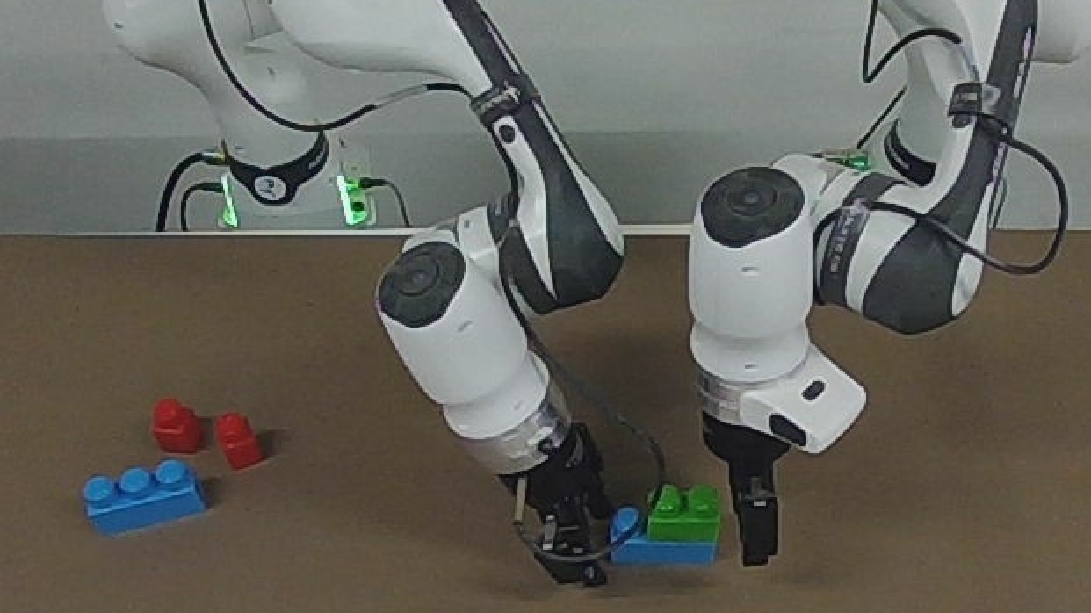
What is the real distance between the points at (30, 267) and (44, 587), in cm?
42.4
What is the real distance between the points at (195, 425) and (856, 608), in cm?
65.4
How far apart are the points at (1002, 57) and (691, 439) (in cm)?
47.3
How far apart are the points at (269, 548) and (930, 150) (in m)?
0.88
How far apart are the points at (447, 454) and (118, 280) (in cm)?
44.2
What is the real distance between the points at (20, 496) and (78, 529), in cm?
7.7
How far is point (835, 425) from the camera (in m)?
0.77
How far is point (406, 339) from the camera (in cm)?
75.1
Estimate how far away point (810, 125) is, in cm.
192.6
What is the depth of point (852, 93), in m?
1.86
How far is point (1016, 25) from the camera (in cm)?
73.0
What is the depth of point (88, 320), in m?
1.15
